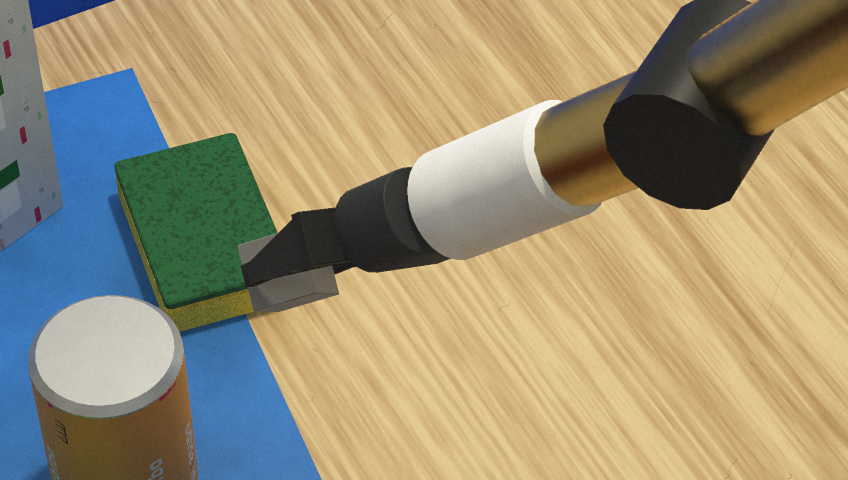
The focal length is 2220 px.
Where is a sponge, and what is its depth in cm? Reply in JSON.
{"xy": [194, 226], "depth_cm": 121.7}
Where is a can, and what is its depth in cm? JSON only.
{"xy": [113, 392], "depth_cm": 104.0}
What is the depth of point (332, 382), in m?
1.183
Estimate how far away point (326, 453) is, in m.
1.153
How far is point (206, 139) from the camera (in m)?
1.259
